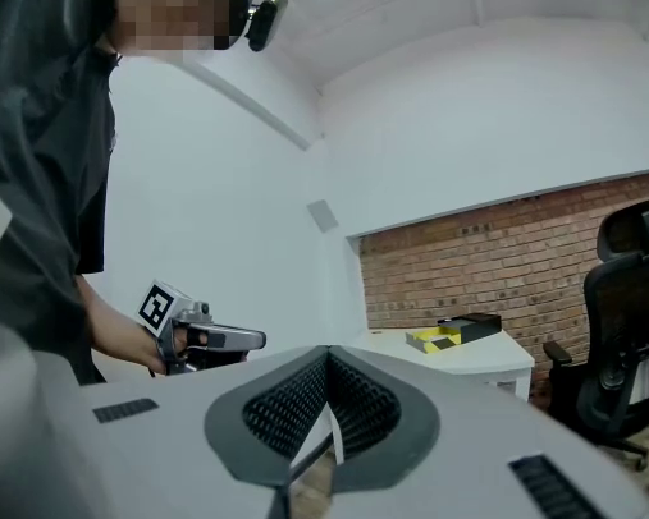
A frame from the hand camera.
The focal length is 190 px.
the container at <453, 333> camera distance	0.76 m
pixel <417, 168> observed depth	1.08 m
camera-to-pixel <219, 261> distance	0.77 m
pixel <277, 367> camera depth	0.08 m
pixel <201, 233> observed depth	0.73 m
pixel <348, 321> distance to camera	1.19 m
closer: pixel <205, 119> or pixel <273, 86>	Pixel <205, 119>
